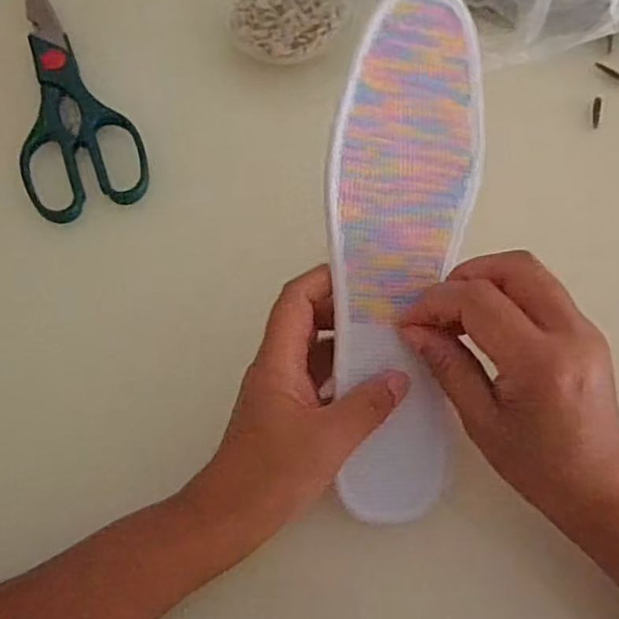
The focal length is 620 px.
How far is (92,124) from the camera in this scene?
40.2 cm

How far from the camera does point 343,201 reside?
28.8 centimetres

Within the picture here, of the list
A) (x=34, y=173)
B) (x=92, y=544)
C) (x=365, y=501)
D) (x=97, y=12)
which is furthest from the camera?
(x=97, y=12)

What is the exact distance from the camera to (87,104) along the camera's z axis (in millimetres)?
411

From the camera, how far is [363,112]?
0.951 feet

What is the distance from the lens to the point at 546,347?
0.825 feet

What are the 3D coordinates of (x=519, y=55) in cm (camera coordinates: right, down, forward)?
(13.9, -16.8, 43.2)

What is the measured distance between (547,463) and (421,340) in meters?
0.075

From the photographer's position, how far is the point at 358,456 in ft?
0.954

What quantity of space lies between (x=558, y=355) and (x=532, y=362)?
1.0 centimetres

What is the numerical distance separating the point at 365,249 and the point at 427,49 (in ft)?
0.318

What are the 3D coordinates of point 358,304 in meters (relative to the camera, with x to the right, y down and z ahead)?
(0.023, -0.002, 0.293)

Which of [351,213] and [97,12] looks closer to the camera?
[351,213]

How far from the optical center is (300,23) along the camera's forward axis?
420 mm

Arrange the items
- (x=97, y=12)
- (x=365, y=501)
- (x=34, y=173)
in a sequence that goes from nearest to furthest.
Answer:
(x=365, y=501) < (x=34, y=173) < (x=97, y=12)

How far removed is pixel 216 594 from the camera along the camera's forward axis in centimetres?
32.6

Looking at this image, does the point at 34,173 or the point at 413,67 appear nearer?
the point at 413,67

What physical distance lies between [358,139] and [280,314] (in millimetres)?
87

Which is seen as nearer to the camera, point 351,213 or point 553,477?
point 553,477

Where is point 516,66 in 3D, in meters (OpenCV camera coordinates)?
(0.136, -0.160, 0.431)

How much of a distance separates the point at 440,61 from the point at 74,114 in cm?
24.1

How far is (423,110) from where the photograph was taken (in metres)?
0.300

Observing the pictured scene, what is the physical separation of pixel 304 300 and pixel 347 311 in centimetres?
2.1
